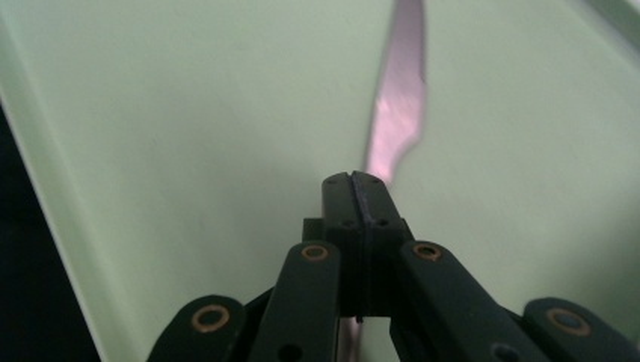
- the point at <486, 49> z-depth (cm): 14.7
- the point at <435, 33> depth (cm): 15.2
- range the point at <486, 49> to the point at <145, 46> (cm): 17.5
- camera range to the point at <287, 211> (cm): 15.0
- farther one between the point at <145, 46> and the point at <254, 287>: point at <145, 46>
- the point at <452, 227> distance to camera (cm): 13.7
